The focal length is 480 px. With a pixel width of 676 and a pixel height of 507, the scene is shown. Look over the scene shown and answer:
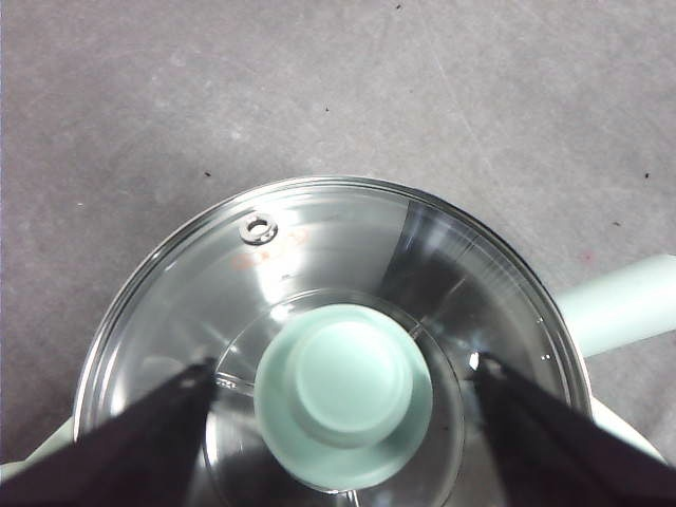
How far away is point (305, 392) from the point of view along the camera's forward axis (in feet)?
0.37

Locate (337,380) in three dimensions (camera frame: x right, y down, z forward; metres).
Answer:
(-0.002, 0.030, 0.112)

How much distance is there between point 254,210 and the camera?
0.17 m

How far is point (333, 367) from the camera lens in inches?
4.46

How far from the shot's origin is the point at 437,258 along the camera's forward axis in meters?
0.18

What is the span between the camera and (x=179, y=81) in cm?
37.0

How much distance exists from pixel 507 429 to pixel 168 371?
114mm

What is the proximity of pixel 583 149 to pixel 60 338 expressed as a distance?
38.6 centimetres

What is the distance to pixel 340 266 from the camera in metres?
0.18

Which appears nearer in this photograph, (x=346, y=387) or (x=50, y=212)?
(x=346, y=387)

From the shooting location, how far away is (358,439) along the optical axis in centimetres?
11.2

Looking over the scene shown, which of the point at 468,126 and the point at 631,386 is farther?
the point at 468,126

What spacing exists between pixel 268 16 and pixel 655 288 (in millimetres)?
350

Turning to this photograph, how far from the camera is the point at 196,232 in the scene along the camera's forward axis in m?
0.17

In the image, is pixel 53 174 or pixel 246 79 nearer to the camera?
pixel 53 174

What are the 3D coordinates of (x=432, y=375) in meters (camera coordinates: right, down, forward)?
(0.031, 0.044, 0.174)

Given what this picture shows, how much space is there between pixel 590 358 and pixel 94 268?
324 millimetres
